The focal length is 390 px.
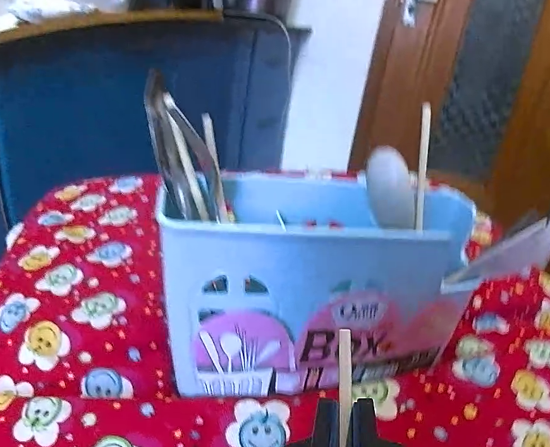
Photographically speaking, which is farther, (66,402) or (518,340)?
(518,340)

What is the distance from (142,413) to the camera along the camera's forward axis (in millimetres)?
196

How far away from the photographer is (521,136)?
124.4 cm

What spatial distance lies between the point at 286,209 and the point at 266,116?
1.237m

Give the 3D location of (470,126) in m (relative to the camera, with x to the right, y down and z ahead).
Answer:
(0.704, -0.399, 1.315)

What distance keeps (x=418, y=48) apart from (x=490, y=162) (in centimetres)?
51.6

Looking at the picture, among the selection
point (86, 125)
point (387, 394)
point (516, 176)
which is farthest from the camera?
point (516, 176)

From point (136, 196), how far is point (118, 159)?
39.5 cm

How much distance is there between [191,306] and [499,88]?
1440 mm

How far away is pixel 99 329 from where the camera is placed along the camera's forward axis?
251mm

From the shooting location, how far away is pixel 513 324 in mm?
306

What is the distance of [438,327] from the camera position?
0.225 m

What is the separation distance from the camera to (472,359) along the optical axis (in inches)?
9.67

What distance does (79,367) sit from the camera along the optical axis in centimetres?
22.7

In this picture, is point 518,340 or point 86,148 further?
point 86,148

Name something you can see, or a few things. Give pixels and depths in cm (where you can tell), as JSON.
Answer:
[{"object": "thin pale chopstick", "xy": [342, 382]}, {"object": "light blue utensil box", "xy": [307, 280], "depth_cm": 18.2}, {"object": "white spoon", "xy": [389, 185], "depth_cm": 21.6}, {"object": "wooden chopstick", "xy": [423, 160]}]

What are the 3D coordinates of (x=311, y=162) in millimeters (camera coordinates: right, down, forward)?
(148, -263, 1658)

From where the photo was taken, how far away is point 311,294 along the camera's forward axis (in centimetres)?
18.6
